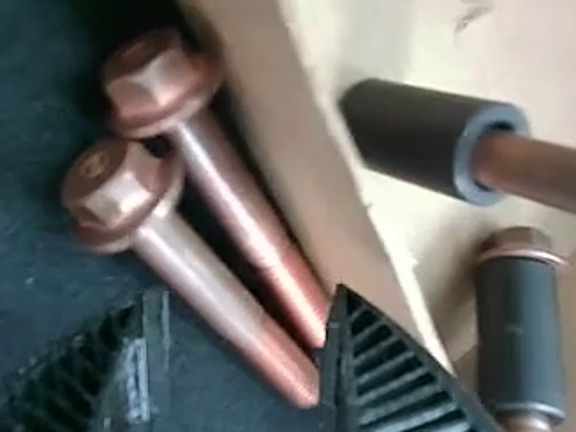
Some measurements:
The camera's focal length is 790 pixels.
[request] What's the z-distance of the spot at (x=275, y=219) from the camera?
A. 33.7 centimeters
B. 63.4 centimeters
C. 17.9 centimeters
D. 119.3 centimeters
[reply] C
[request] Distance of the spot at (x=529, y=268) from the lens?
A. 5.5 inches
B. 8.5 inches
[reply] B
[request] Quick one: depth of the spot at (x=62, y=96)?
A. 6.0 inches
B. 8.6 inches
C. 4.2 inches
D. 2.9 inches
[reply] A
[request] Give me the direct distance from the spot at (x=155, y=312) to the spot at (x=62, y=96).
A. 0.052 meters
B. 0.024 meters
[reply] A
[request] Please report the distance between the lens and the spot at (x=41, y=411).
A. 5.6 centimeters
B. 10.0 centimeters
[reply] B
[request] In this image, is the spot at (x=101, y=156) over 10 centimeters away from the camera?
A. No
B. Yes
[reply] B
